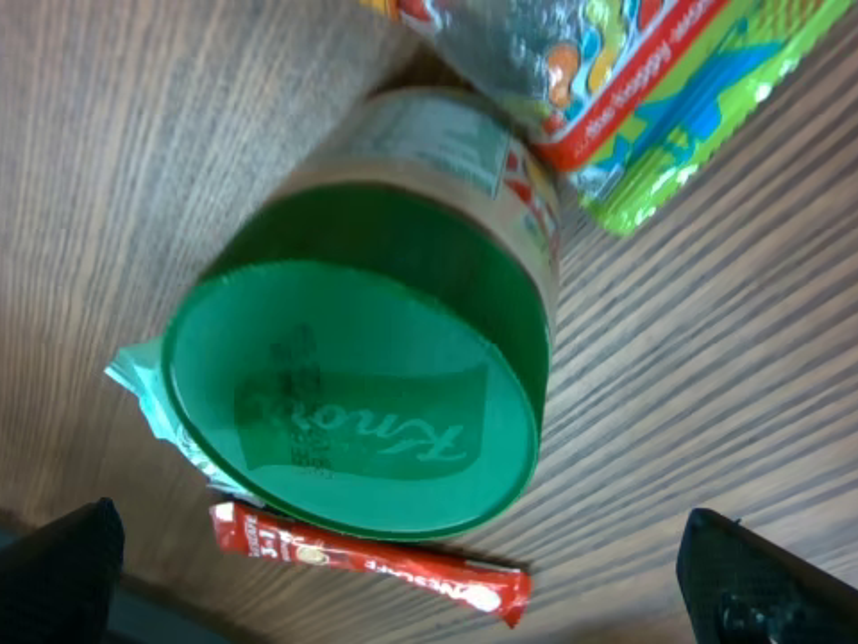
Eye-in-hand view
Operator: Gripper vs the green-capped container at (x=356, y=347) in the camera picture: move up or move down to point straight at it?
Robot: Shift up, then it points at the green-capped container at (x=356, y=347).
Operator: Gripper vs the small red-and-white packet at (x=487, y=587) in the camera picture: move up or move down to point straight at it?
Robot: Shift down, then it points at the small red-and-white packet at (x=487, y=587).
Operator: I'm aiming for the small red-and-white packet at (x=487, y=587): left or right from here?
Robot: I'm going with right.
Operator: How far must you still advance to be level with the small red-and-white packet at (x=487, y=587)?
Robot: Something like 4.6 in.
